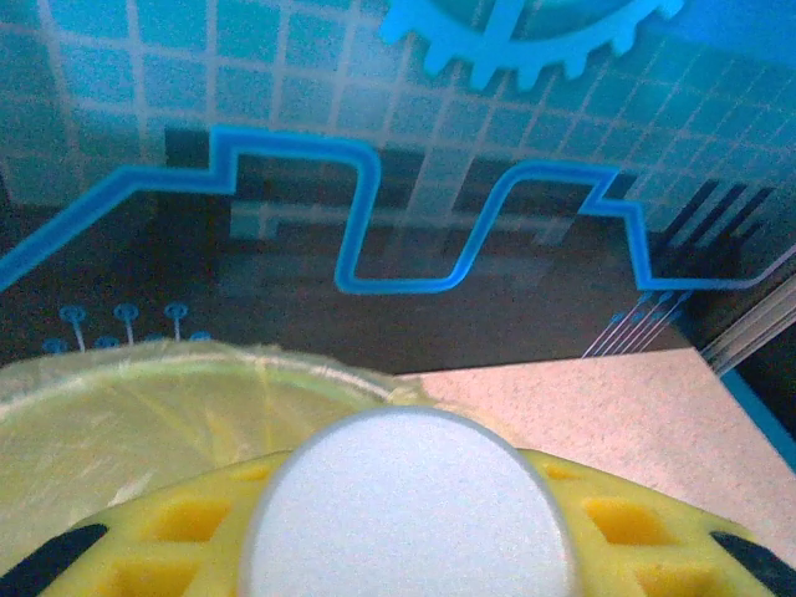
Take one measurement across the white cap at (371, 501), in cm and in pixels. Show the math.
Real span ≈ 3.5 cm
Edges: (260, 501), (554, 501)
Span in the image = 554 - 260 = 294 px
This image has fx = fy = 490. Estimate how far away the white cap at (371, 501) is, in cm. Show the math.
Depth = focal length × real span / span in the image = 490 × 3.5 / 294 = 5.8 cm
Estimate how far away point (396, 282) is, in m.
0.45
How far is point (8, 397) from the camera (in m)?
0.17
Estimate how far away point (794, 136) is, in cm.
45.4
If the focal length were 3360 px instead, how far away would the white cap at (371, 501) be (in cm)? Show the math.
Depth = focal length × real span / span in the image = 3360 × 3.5 / 294 = 40.0 cm
